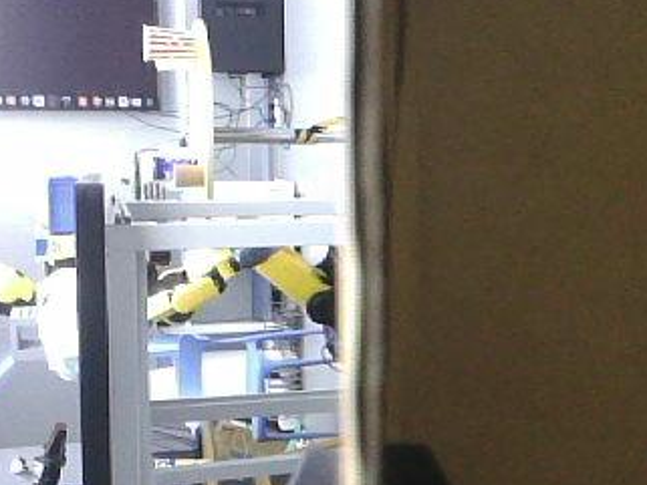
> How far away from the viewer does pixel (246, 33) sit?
Depth: 575 cm.
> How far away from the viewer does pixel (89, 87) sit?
Depth: 569 cm.
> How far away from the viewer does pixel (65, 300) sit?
Depth: 249 cm.
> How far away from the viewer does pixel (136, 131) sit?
Depth: 582 cm.
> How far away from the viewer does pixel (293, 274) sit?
Depth: 448 cm.
